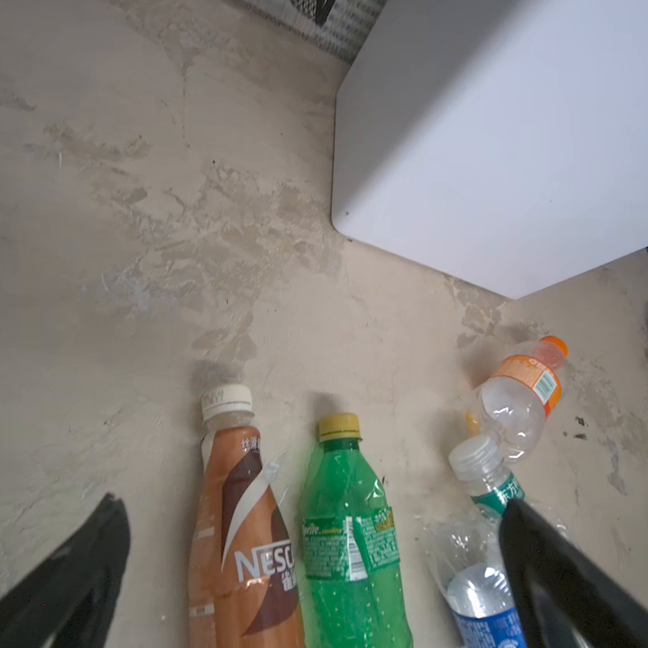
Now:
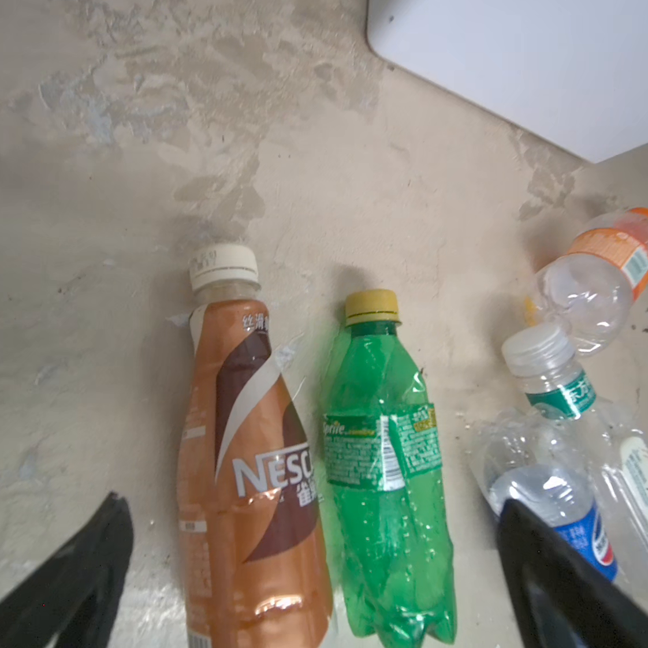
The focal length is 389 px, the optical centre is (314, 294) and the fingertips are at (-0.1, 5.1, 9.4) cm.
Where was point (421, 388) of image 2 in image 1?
[380, 493]
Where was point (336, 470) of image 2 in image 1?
[313, 566]
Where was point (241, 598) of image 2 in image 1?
out of view
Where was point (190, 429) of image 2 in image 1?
[201, 531]
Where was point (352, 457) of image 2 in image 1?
[324, 553]
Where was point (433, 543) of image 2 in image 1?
[393, 630]
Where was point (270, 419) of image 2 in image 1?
[262, 519]
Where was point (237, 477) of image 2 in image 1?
[238, 566]
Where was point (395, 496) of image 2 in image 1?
[359, 586]
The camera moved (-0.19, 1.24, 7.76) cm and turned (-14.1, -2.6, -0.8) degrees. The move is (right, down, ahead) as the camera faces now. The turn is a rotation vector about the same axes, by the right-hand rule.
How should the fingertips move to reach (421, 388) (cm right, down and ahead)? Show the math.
Same point in image 1: (380, 493)
Lens distortion: small
Without the rotation = (380, 493) rotated by (14.1, 2.6, 0.8) degrees = (390, 386)
Parallax in x = 390 - 421 = -31 px
Pixels from centre = 390 - 314 = 76 px
Depth = (focal length · move right - pixels from centre · move ahead) / parallax = (389 · (-0.19) - 76 · 7.76) / (-31) = (-73.91 - 589.76) / (-31) = -663.67 / (-31) = 21.4 cm
Right of the camera ≈ 5.9 cm
Down from the camera ≈ 4.8 cm
Offset = (right, down, depth) - fingertips = (5.9, 4.8, 21.4) - (-0.1, 5.1, 9.4) = (6.0, -0.3, 12.0) cm
Would the fingertips close on that exact spot? no
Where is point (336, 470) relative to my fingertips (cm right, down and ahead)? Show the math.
Same point in image 1: (313, 566)
Lens distortion: small, but non-square pixels can throw off triangulation
Estimated depth ≈ 18.7 cm
Right of the camera ≈ 1.1 cm
Down from the camera ≈ 7.9 cm
Offset = (right, down, depth) - fingertips = (1.1, 7.9, 18.7) - (-0.1, 5.1, 9.4) = (1.2, 2.8, 9.3) cm
Would the fingertips close on that exact spot? no
